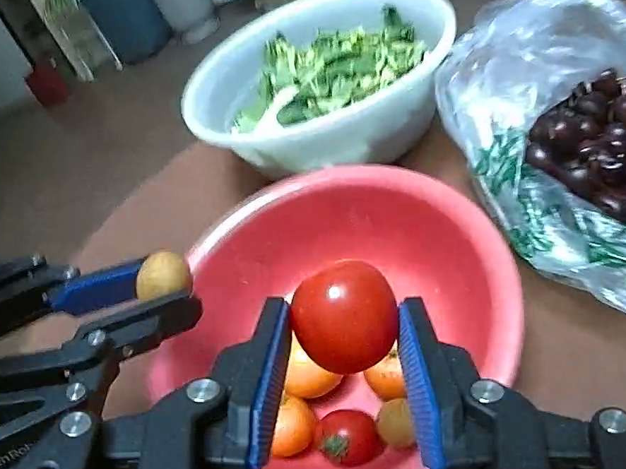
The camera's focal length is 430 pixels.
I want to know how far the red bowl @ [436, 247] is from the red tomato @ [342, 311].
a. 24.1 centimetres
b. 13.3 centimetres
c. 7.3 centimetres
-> b.
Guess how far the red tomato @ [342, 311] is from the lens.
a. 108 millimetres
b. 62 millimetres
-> a.
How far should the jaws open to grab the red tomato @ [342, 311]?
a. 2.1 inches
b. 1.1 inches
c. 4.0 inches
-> b.
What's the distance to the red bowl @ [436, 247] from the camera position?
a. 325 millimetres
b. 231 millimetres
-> b.
